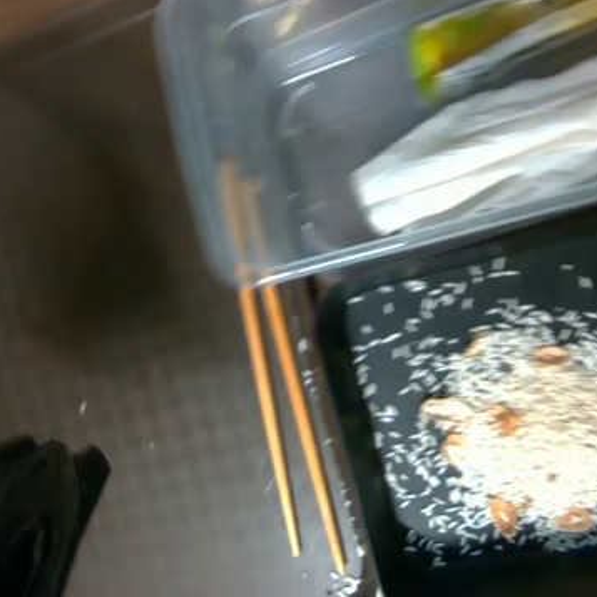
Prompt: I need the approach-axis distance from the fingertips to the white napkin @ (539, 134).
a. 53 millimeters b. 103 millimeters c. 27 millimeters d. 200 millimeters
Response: d.

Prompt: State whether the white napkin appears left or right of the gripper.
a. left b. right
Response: b.

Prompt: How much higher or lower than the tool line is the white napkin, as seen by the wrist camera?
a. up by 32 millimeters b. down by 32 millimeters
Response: a.

